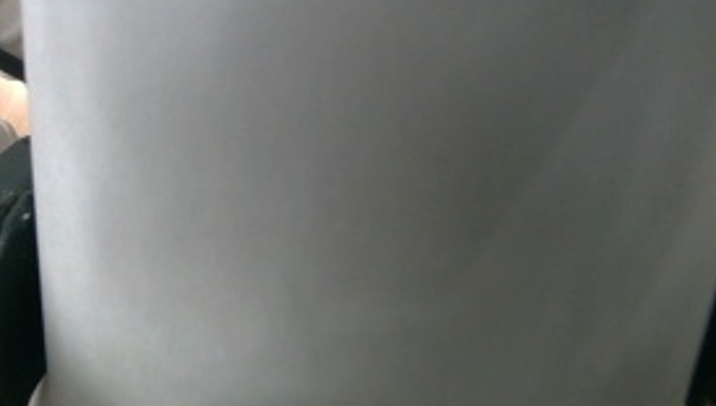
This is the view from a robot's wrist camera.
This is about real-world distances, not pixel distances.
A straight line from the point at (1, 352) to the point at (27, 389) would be 0.7 cm long.
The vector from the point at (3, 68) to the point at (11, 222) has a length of 13.0 cm.
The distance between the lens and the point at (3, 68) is 16.6 cm.
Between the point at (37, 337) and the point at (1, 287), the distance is 1.1 cm.
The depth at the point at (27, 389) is 7.0 cm.
